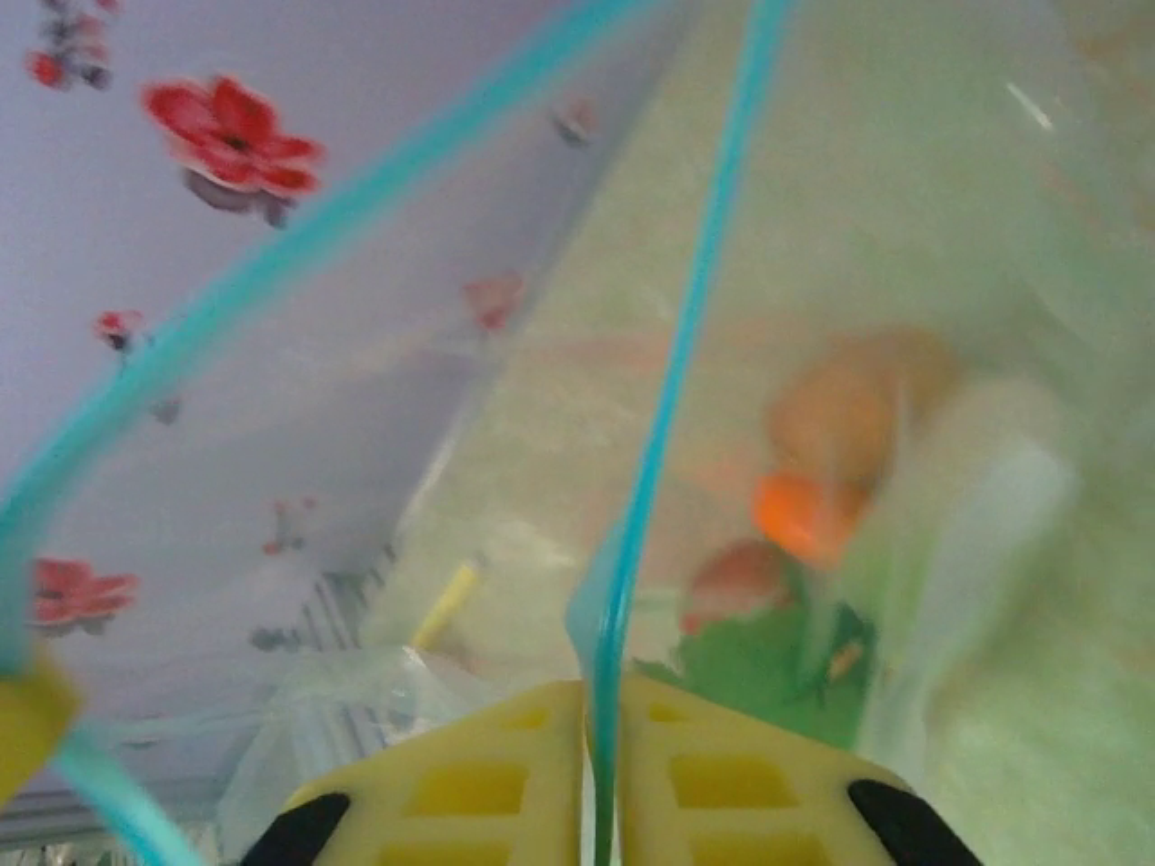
> Give the depth of the potato at (832, 424) relative to the camera.
Around 36.1 centimeters
> wondering how long the potato at (832, 424) is
Around 9.4 centimeters
